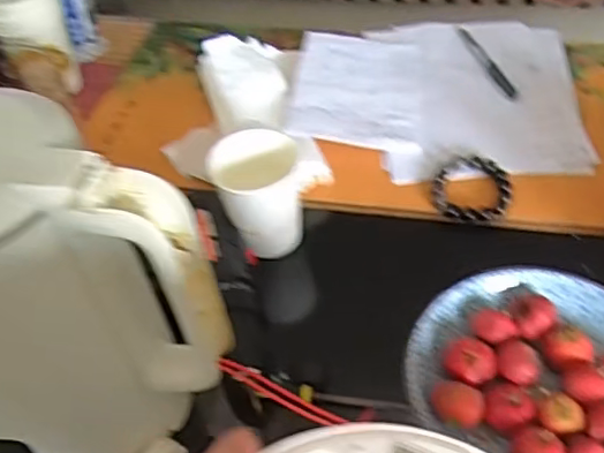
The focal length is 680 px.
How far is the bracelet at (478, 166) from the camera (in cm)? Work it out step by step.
Edges: (430, 188), (512, 188)
Real size ~ 7.4 cm
Size in the image = 512 - 430 = 82 px
Distance = focal length * real size / size in the image = 680 * 7.4 / 82 = 61.4 cm
